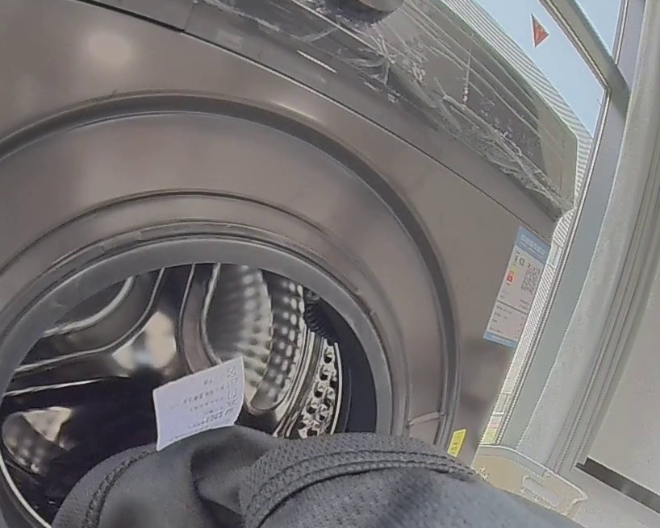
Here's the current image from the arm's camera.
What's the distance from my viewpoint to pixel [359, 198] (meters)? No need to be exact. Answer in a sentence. Pixel [359, 198] appears at a camera distance of 0.28m.
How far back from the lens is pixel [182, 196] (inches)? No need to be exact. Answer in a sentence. The depth of pixel [182, 196] is 9in.
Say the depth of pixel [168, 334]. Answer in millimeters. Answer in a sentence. Seen from the camera, pixel [168, 334] lies at a depth of 497mm.
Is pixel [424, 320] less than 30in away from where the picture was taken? yep
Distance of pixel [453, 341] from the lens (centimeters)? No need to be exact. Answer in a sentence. The depth of pixel [453, 341] is 35cm.
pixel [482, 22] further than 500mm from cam nope
